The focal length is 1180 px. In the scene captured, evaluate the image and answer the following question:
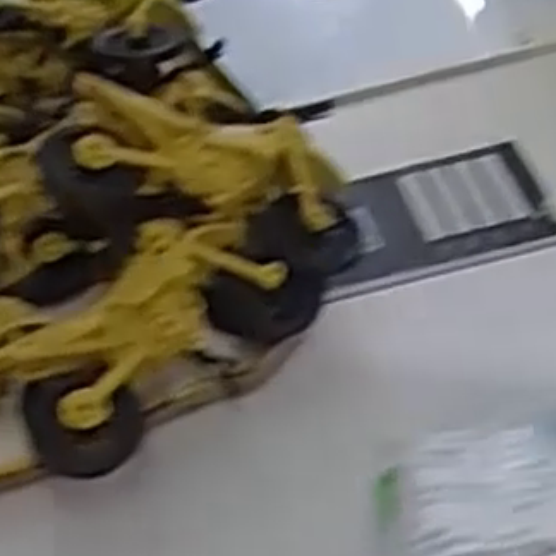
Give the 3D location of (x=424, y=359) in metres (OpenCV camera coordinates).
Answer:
(0.053, 0.030, 0.428)

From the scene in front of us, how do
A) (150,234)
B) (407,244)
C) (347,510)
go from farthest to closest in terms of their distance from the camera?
(407,244), (150,234), (347,510)

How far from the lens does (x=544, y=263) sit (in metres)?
0.45

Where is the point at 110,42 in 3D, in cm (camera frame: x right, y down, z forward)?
(-6.9, -9.7, 48.6)

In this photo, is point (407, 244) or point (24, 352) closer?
point (24, 352)

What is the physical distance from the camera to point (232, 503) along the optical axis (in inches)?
15.02

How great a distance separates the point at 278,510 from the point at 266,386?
0.06 m

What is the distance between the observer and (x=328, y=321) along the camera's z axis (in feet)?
1.46

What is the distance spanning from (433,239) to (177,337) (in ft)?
0.41

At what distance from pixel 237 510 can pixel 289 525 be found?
19mm

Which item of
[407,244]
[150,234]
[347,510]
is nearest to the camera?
[347,510]

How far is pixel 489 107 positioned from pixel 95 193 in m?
0.20

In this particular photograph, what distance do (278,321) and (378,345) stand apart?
4.2cm

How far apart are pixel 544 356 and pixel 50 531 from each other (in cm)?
18.2

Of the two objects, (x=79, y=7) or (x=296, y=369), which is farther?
(x=79, y=7)

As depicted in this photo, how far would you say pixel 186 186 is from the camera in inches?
16.64

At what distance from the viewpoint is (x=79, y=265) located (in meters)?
0.45

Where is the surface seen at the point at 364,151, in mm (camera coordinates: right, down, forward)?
(40, -58, 549)

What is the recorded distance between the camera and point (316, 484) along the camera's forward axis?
379 mm

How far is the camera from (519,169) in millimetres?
481

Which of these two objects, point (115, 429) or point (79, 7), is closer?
point (115, 429)

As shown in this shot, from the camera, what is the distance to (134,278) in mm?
406

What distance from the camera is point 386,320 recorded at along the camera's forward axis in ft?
1.45
